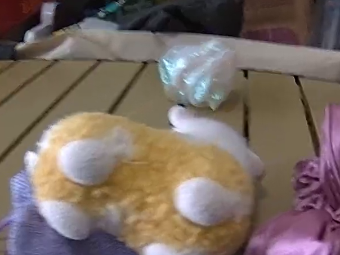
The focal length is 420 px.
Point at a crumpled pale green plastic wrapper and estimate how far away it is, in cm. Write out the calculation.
Pixel: (197, 73)
Opposite edges: (162, 82), (237, 70)
Apparent size = sqrt((237 - 162)**2 + (82 - 70)**2) = 76 px
Real size ~ 6.7 cm
Depth = focal length * real size / apparent size = 420 * 6.7 / 76 = 37.0 cm
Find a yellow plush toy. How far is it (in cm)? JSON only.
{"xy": [148, 193], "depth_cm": 17.8}
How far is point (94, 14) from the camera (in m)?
0.611
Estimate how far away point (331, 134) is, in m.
0.199
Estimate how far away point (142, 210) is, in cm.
18.0
